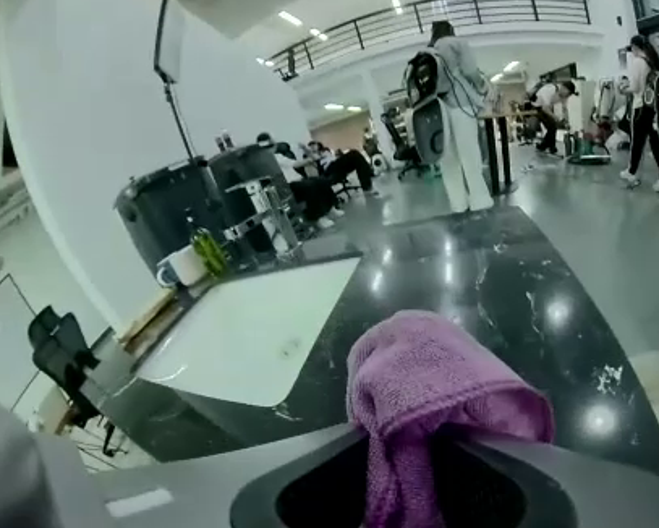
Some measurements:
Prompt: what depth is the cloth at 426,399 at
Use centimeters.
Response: Somewhere near 7.7 cm.

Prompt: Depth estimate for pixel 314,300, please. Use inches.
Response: 14.1 in.

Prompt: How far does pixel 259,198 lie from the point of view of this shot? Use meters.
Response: That's 0.545 m.

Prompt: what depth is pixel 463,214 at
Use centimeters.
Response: 39.7 cm.

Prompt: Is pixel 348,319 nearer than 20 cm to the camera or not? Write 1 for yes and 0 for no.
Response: 0

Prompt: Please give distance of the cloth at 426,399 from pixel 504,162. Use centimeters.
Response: That's roughly 278.6 cm.

